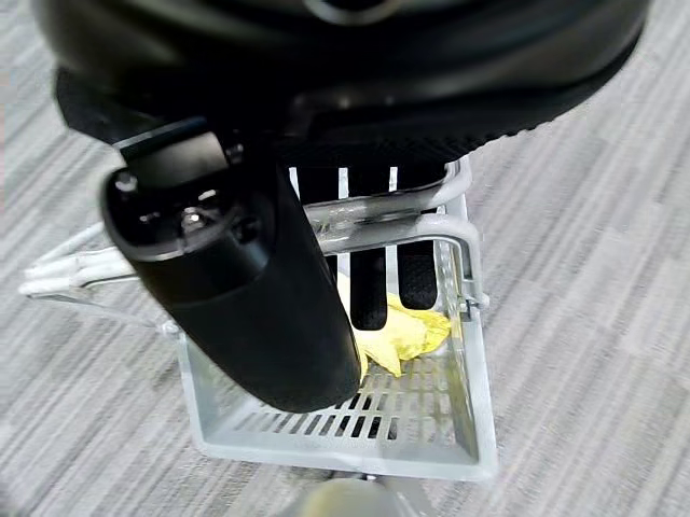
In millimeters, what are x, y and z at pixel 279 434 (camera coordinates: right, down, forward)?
(-62, 161, 314)

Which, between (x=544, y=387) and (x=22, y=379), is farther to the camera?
(x=22, y=379)

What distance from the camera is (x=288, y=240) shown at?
6.2 cm

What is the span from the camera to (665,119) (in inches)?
27.18

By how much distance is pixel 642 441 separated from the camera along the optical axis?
20.69 inches

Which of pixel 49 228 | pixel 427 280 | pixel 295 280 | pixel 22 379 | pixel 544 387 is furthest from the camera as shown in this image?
pixel 49 228

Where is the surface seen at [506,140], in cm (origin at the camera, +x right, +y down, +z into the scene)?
(35.3, -27.8, 71.2)

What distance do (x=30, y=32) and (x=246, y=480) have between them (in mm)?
1483

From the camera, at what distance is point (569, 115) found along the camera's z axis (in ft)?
2.343

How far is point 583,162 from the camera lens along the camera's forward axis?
0.680 meters

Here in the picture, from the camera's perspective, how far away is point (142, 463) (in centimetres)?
59.1

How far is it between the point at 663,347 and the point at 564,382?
7.39 inches

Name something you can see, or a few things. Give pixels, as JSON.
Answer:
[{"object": "yellow vegetable", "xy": [409, 329]}]

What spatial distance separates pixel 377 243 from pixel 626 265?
2.353 ft

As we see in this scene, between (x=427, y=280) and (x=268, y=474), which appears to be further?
(x=268, y=474)

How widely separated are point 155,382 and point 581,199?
0.918 meters

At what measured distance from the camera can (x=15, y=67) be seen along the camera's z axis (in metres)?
0.978

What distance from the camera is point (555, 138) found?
27.65 inches
